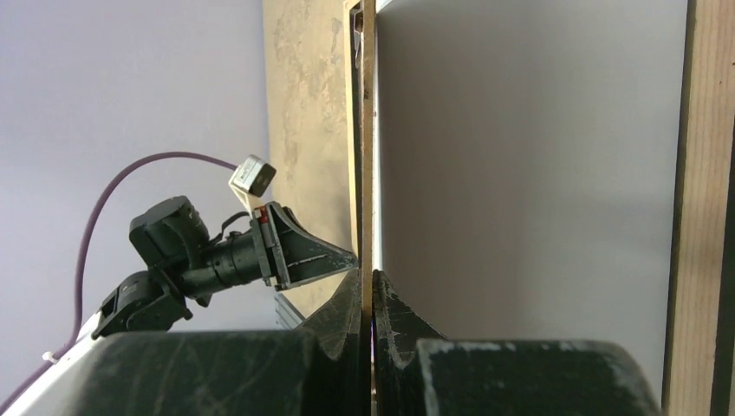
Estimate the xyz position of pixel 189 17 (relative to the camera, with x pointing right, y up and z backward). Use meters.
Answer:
(-0.354, 0.373, -0.711)

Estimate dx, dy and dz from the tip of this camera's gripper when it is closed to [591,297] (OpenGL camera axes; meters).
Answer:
(0.129, -0.023, -0.070)

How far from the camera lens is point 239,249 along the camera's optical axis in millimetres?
427

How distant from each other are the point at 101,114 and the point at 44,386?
0.473 meters

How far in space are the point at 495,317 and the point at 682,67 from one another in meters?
0.192

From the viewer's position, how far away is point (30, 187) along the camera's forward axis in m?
0.628

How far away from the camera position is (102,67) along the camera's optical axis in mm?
656

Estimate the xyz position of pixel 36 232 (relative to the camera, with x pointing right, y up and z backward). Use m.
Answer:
(-0.581, -0.033, -0.639)

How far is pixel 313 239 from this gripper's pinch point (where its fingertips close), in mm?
291

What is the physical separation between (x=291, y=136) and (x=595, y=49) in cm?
53.7

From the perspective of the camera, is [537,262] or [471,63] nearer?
[537,262]

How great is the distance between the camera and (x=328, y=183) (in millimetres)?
536

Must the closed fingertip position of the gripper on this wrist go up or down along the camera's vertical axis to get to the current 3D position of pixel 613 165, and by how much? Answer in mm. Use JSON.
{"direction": "up", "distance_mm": 52}

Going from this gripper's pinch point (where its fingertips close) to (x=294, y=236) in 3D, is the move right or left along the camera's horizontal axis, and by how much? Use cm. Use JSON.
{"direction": "left", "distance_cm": 8.9}

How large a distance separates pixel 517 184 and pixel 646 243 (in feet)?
0.282

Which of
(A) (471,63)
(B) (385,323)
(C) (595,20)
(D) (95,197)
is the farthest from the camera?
(D) (95,197)

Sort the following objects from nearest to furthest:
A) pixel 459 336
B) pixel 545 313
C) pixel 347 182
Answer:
pixel 545 313 < pixel 459 336 < pixel 347 182

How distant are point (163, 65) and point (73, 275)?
0.418 meters

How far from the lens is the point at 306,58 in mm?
571

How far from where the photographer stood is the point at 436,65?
0.315 metres

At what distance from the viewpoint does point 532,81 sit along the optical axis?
0.238 metres

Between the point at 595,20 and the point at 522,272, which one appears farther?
the point at 522,272

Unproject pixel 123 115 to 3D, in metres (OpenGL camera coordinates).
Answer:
(-0.458, 0.178, -0.680)

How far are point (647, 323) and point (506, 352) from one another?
211mm

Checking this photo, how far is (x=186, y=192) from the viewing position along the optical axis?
2.449 feet

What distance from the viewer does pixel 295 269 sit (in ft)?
1.412

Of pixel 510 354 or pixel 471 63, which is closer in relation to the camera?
pixel 510 354
